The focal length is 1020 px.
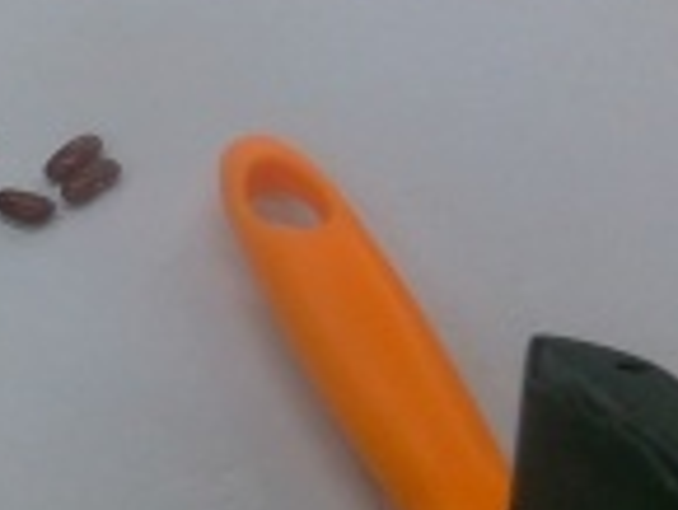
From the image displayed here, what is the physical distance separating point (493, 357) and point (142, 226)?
78mm

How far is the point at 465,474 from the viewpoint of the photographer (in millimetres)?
164

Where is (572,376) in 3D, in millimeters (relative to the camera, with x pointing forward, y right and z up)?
(93, 20, -11)

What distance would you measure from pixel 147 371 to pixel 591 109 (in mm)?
123

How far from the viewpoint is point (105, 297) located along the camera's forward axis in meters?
0.203

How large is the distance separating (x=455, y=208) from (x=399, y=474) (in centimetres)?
7.5

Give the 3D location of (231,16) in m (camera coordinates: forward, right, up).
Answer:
(0.278, -0.030, 0.064)

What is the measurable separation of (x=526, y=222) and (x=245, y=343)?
0.066 metres

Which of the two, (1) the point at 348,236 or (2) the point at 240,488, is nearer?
(2) the point at 240,488

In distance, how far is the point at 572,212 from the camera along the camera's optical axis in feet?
0.739

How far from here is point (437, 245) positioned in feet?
0.713

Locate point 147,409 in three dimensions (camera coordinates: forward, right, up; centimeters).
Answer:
(18.4, -3.5, -2.8)

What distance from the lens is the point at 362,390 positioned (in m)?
0.176

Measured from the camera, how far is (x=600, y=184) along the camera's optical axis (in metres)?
0.232

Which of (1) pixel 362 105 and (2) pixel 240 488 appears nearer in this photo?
(2) pixel 240 488

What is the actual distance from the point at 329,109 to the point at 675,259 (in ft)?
0.274

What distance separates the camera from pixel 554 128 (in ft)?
0.805

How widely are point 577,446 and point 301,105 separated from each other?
172 millimetres

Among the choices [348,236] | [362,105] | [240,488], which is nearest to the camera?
[240,488]

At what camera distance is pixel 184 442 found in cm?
17.9

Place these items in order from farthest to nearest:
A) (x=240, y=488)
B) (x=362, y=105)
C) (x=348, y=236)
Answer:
(x=362, y=105)
(x=348, y=236)
(x=240, y=488)

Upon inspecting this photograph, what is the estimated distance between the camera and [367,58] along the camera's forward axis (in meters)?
0.264
